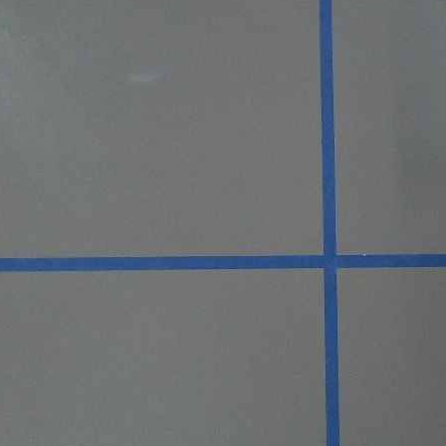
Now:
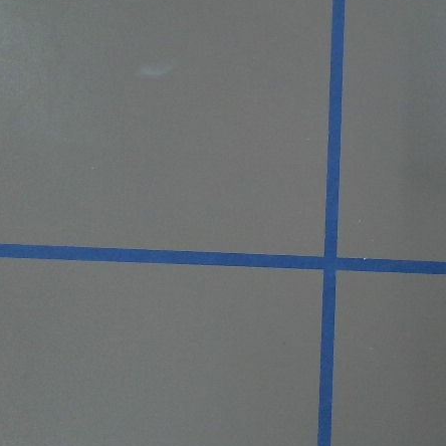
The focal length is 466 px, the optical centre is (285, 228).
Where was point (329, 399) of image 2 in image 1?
[336, 397]
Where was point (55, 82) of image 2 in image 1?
[46, 94]
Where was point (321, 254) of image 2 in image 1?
[321, 253]
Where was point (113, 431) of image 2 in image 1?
[120, 440]
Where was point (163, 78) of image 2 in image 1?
[153, 85]
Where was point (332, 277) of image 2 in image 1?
[333, 275]
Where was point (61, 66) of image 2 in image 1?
[51, 78]
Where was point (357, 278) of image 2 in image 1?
[357, 275]
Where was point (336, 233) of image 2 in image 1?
[334, 231]
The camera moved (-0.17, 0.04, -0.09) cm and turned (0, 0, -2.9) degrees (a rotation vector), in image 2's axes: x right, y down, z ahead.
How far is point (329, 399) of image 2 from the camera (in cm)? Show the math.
Same point in image 1: (336, 397)
Lens distortion: small
Without the rotation = (336, 397) rotated by (0, 0, 2.9) degrees = (327, 399)
Disparity in x = 327 - 329 = -2 px, too small to triangulate
Depth ≈ 36.7 cm
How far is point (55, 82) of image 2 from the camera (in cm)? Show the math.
Same point in image 1: (46, 94)
Lens distortion: small
Without the rotation = (46, 94) rotated by (0, 0, 2.9) degrees = (53, 82)
Disparity in x = 53 - 55 = -2 px, too small to triangulate
Depth ≈ 36.4 cm
